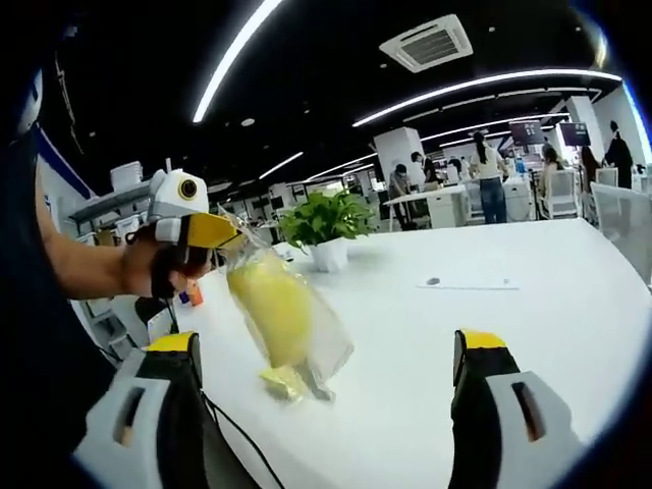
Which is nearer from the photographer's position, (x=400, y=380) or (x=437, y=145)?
(x=400, y=380)

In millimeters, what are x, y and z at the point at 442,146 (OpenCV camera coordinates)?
(3385, -2774, 5225)

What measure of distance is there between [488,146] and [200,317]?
3.06 m

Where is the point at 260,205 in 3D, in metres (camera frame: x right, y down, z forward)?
(-1.900, -0.993, 5.810)

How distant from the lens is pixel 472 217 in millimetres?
2603

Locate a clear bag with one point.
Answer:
(290, 321)

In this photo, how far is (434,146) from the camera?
17.641 feet

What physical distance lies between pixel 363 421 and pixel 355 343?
0.19 metres

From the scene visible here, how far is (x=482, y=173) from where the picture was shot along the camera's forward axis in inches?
79.78

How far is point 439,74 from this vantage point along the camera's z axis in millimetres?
2315

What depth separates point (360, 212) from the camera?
84.6 centimetres

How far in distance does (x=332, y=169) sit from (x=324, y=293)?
18.339 feet

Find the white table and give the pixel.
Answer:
(550, 331)

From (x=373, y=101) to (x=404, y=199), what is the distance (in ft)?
6.43

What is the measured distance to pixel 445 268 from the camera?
59.2 centimetres

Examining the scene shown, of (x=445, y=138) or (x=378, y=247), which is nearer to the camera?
(x=378, y=247)

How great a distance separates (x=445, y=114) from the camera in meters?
4.24

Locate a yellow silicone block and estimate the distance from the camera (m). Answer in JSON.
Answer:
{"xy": [270, 311], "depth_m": 0.117}

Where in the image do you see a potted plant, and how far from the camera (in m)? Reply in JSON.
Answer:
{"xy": [326, 227], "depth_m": 0.810}

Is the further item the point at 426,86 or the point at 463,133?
the point at 463,133

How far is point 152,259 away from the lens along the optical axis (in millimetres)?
191
